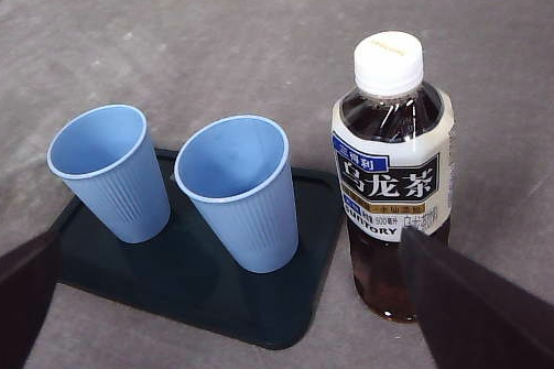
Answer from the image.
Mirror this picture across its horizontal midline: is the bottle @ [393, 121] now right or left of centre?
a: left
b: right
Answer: b
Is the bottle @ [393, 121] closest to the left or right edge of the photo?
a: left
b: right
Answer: b
